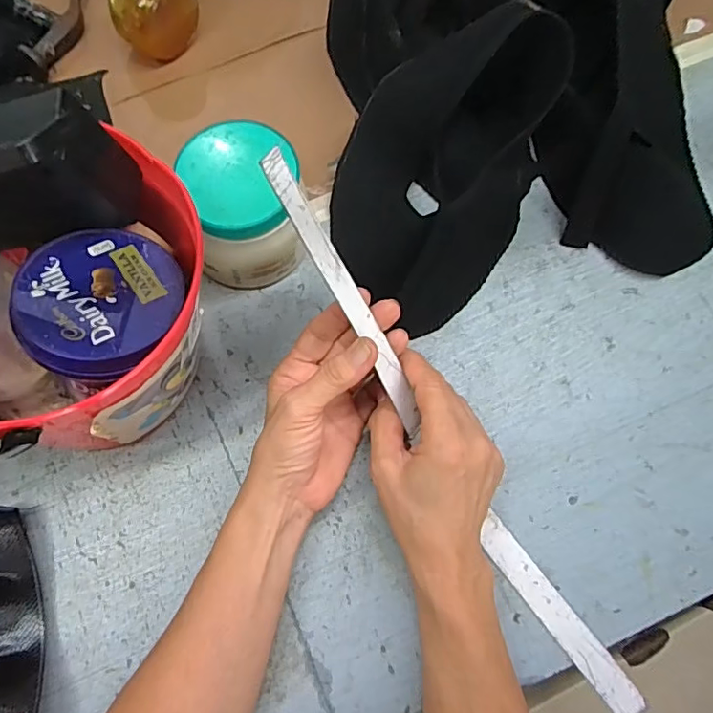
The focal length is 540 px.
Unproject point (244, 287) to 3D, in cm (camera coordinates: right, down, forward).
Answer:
(-9.6, -5.7, 44.1)

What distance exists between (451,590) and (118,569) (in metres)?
0.23

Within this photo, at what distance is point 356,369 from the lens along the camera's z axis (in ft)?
1.09

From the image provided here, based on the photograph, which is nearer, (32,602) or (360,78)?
(32,602)

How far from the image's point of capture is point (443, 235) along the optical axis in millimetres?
453

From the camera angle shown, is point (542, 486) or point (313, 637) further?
point (542, 486)

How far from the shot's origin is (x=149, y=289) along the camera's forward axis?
0.30 meters

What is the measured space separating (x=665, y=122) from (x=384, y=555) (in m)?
0.44

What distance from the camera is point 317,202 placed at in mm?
483

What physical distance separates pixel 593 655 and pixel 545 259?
30.3 cm

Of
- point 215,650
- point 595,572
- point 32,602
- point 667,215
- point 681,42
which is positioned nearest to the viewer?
point 215,650

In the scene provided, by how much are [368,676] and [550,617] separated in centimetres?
13.2

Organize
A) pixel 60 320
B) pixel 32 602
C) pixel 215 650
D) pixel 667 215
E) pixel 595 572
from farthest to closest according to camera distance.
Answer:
pixel 667 215
pixel 595 572
pixel 32 602
pixel 215 650
pixel 60 320

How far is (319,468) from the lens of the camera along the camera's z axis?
356 mm

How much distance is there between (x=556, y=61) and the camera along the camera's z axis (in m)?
0.42

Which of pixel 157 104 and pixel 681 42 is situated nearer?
pixel 157 104

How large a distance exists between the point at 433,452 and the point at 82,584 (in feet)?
0.88

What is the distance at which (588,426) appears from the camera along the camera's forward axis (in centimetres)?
43.9

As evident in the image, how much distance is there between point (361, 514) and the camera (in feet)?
1.32

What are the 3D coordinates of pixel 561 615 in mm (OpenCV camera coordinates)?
(139, 181, 390)

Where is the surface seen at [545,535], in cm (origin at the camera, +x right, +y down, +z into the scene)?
(13.3, 13.1, 40.8)

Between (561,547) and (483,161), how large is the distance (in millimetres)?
305

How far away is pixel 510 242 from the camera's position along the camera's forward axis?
0.49m
